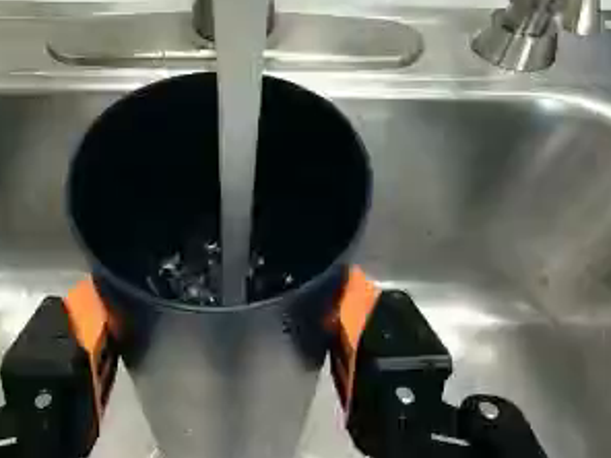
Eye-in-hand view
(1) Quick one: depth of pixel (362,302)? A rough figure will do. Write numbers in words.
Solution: One hundred fifty millimetres.
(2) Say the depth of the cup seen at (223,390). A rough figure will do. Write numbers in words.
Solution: One hundred twenty-two millimetres.
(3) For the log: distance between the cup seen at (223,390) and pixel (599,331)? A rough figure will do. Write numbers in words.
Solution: Three hundred thirty-nine millimetres.
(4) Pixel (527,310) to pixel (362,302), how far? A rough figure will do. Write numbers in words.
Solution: Three hundred twenty-nine millimetres.
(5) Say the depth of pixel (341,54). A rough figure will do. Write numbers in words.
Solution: Three hundred thirty-three millimetres.
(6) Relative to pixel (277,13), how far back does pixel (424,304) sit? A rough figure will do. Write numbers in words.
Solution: One hundred three millimetres.
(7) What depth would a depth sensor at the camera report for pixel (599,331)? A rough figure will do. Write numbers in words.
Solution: Three hundred eighty-two millimetres.
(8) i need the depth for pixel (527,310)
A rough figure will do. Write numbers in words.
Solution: Four hundred thirty-seven millimetres.
